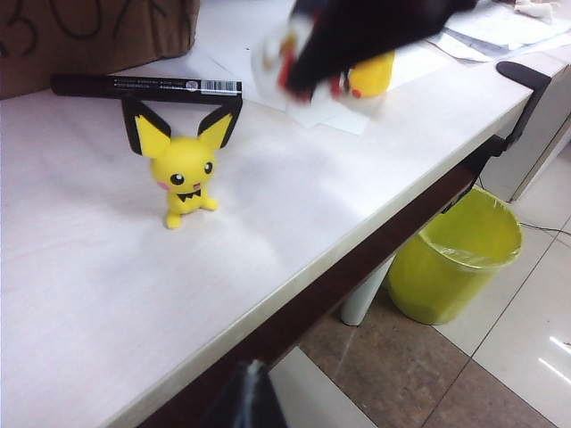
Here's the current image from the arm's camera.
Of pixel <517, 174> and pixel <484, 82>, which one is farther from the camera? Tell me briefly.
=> Seen from the camera, of pixel <484, 82> and pixel <517, 174> the further one is pixel <517, 174>.
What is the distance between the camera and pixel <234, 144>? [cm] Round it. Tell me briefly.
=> Seen from the camera, pixel <234, 144> lies at a depth of 29 centimeters.
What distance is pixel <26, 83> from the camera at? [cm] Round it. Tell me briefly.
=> In this image, the depth of pixel <26, 83> is roughly 29 centimeters.
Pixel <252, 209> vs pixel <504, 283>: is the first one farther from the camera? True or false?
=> false
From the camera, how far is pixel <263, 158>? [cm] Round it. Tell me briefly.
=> The range from the camera to pixel <263, 158> is 28 centimeters.
